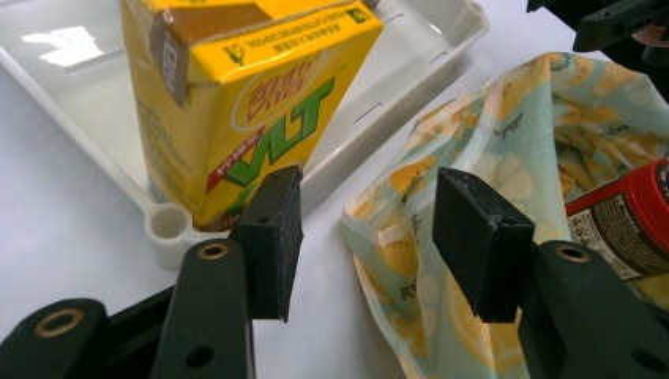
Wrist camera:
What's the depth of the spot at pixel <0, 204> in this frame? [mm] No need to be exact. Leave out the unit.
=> 145
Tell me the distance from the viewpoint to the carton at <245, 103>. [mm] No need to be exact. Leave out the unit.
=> 88
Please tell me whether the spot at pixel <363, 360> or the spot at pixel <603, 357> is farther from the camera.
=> spot at pixel <363, 360>
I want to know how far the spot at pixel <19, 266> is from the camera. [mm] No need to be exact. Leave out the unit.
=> 138
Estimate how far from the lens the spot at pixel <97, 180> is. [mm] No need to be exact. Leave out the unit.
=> 162
